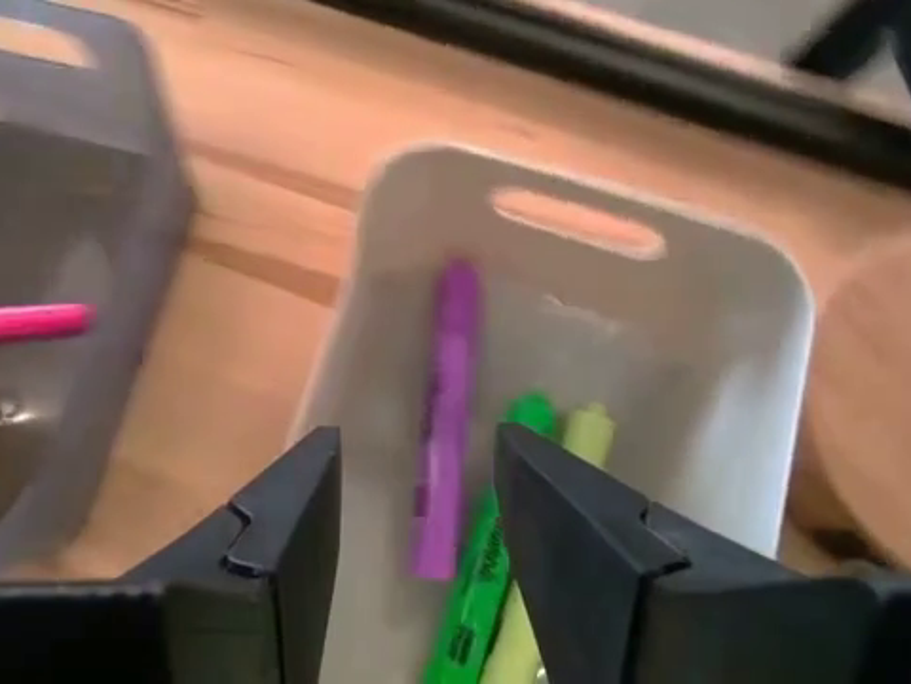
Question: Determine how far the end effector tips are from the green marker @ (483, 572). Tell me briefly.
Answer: About 5.1 inches straight-line.

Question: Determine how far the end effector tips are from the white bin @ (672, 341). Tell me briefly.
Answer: About 6.5 inches straight-line.

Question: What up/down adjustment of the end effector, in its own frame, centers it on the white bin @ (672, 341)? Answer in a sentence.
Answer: Move 1.0 inches down.

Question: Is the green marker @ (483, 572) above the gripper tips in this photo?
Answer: No.

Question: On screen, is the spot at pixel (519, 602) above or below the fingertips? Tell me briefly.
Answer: In the frame, the spot at pixel (519, 602) is below the fingertips.

